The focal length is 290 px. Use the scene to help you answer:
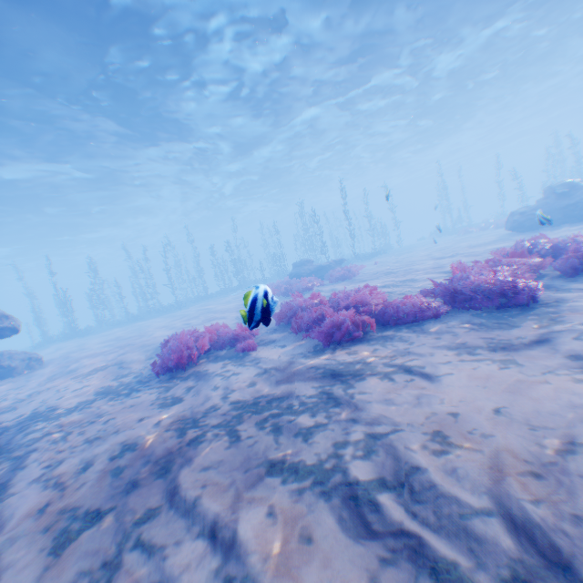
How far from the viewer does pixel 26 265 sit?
5122 cm

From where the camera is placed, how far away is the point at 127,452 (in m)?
3.58

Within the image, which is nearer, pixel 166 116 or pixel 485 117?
pixel 166 116

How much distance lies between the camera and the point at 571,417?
226 centimetres

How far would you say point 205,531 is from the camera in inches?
86.0

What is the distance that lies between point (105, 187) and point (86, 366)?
922 inches

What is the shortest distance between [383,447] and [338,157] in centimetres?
3847

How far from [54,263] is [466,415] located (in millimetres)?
71209

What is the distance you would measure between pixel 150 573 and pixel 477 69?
108 feet

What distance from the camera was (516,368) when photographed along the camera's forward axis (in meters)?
3.12

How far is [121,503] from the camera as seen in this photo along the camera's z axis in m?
2.74

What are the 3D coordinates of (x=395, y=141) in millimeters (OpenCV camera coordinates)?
(12848, -18458, 35906)

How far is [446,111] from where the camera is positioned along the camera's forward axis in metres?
30.4

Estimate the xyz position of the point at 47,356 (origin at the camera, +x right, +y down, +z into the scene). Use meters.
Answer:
(-13.74, 3.67, 16.44)

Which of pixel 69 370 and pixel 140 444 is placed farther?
pixel 69 370

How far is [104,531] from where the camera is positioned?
247 centimetres

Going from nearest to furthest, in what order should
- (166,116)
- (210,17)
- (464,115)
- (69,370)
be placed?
(69,370)
(210,17)
(166,116)
(464,115)

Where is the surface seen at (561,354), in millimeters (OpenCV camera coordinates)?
(2932, 687, 3164)

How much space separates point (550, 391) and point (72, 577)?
416cm

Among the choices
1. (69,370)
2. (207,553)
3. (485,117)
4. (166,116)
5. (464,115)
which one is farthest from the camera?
(485,117)

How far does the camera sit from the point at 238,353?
21.7 feet

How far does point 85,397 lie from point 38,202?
29.5m

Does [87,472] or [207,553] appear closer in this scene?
[207,553]
